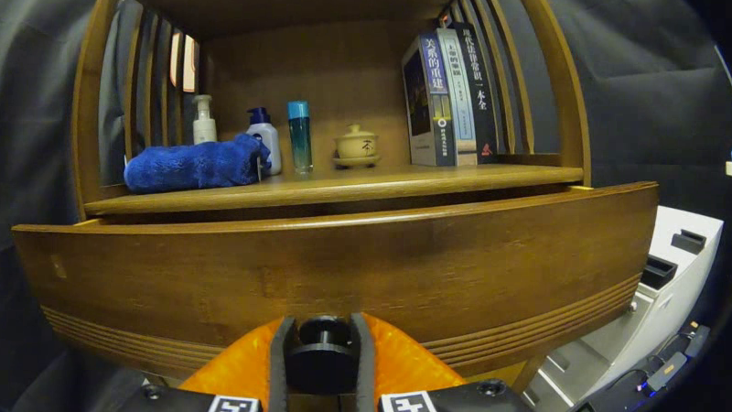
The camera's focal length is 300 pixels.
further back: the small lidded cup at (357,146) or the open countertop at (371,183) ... The small lidded cup.
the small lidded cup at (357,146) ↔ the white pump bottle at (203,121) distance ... 12 inches.
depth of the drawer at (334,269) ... 6 inches.
